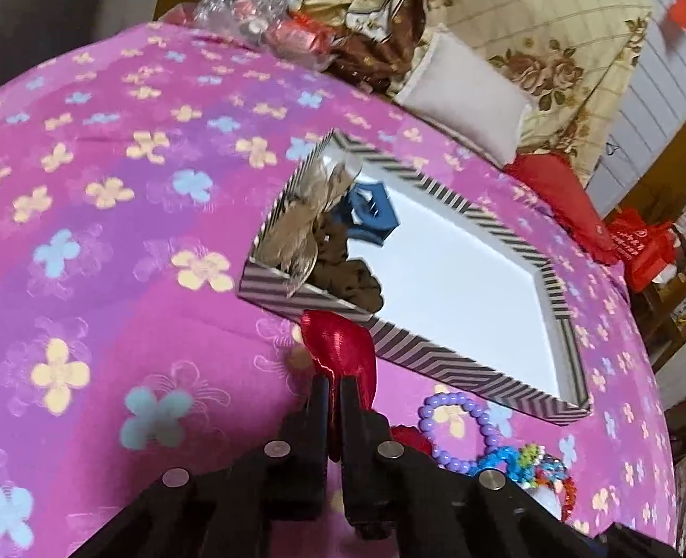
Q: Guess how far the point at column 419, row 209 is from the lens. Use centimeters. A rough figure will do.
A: 36 cm
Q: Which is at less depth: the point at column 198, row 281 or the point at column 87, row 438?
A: The point at column 87, row 438
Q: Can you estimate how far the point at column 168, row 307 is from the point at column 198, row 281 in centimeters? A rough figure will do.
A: 3 cm
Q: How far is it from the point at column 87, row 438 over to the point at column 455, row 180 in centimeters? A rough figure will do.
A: 51 cm
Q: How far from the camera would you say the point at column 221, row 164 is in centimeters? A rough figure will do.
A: 28 cm
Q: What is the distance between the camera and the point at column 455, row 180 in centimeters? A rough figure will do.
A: 46 cm
